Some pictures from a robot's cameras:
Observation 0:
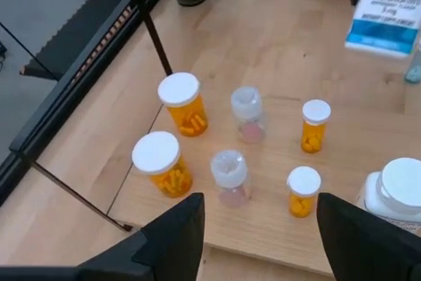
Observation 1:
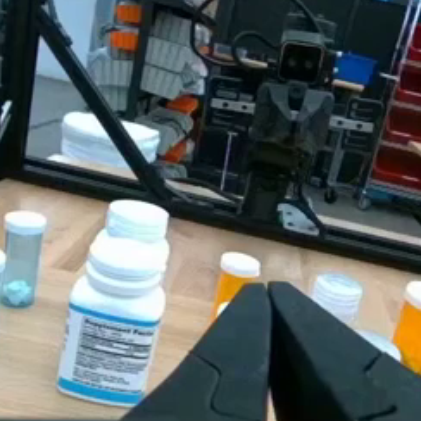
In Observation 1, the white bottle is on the left.
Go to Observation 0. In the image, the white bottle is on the right.
